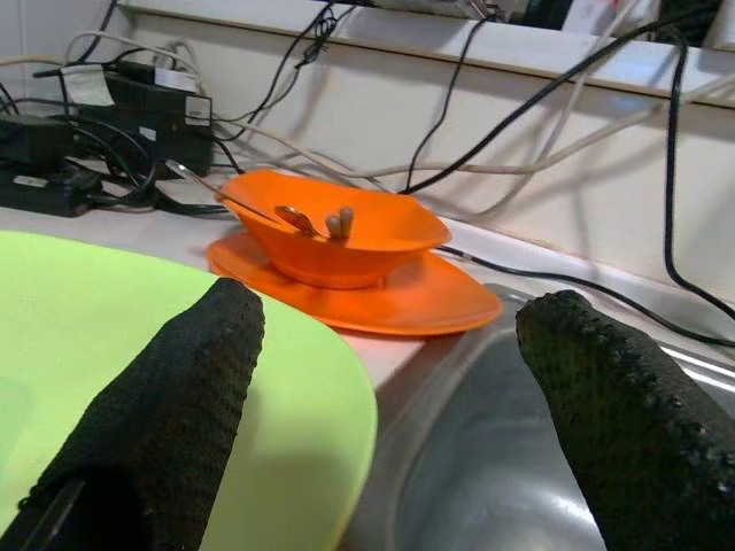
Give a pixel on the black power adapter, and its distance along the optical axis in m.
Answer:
[149, 129], 0.549 m

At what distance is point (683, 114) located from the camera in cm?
40.3

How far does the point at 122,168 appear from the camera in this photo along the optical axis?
0.50 metres

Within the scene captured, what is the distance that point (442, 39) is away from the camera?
0.46 meters

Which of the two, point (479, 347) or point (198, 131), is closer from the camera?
point (479, 347)

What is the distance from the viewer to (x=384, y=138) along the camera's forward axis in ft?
1.75

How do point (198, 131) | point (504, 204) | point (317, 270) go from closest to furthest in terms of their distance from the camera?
point (317, 270), point (504, 204), point (198, 131)

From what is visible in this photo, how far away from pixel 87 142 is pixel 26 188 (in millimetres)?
116

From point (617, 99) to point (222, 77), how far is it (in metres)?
0.49

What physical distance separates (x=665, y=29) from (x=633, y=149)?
0.330 feet

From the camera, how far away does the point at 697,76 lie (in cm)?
37.0

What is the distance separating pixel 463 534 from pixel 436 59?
0.45 metres

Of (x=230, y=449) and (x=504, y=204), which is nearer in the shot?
(x=230, y=449)

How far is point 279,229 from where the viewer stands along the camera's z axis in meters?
0.29

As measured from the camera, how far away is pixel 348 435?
149 millimetres

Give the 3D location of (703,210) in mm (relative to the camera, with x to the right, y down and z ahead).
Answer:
(305, -55, 416)

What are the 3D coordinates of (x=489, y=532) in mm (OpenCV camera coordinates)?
(100, 216, 378)

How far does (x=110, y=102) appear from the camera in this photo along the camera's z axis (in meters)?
0.55
